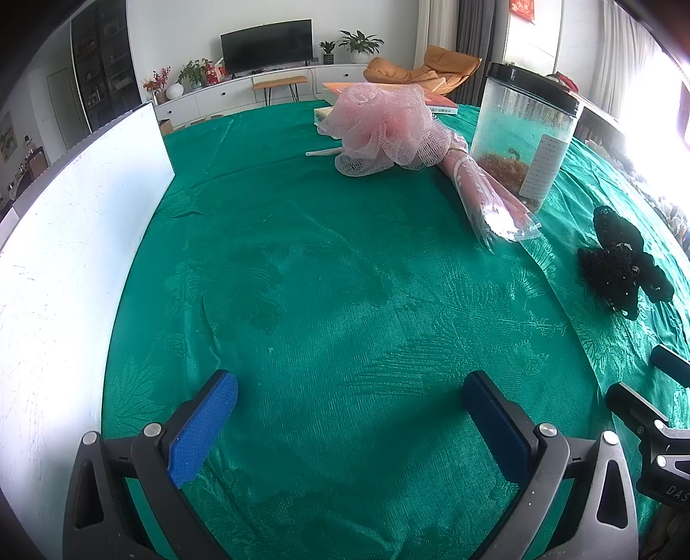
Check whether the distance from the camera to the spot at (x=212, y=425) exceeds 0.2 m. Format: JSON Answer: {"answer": false}
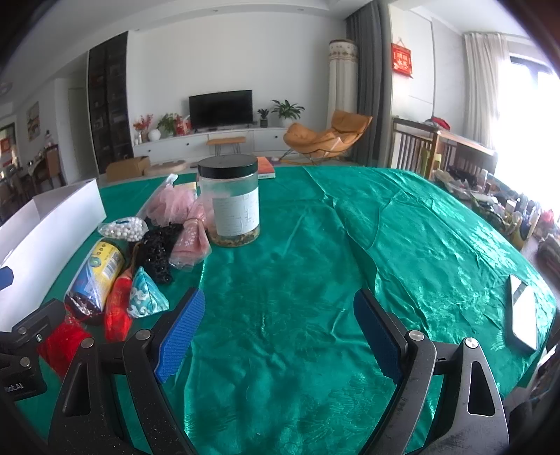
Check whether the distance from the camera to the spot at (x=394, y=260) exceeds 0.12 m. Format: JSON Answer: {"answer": true}
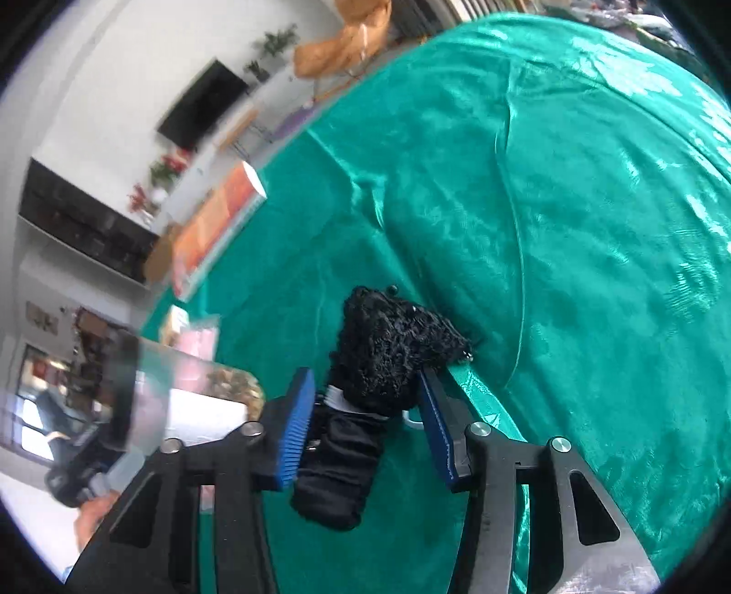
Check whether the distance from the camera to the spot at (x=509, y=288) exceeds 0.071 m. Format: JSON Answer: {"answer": true}
